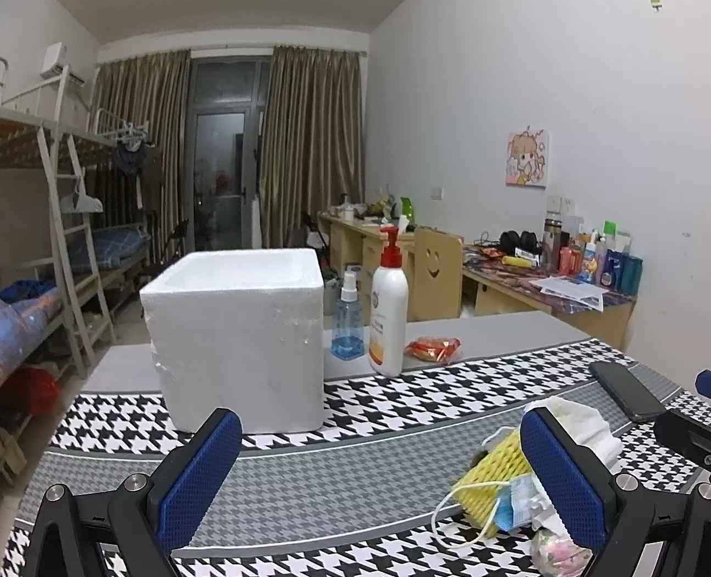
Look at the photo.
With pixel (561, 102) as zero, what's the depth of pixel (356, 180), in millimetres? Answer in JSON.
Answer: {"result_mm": 2628}
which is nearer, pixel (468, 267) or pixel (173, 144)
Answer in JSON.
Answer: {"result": "pixel (468, 267)"}
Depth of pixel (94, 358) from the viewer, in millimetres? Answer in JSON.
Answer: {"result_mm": 1396}
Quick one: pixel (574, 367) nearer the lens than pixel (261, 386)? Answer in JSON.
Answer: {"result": false}
